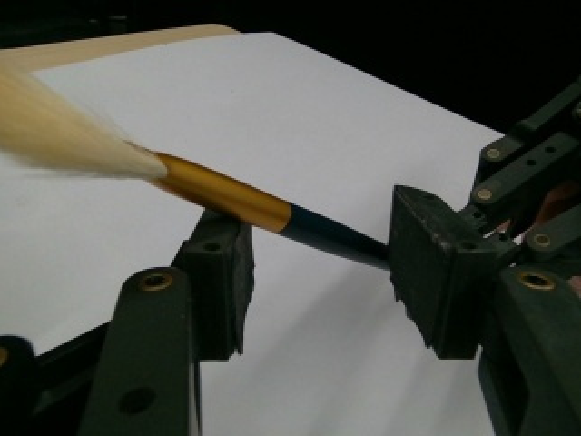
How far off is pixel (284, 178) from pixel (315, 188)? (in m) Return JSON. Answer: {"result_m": 0.023}
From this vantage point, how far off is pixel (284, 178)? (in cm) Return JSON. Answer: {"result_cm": 28.8}
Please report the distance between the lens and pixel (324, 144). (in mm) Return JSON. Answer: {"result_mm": 340}
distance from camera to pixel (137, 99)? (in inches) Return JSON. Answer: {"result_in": 12.9}
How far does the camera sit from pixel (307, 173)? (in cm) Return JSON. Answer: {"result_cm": 30.1}
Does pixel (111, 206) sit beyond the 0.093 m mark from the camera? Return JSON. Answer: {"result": true}
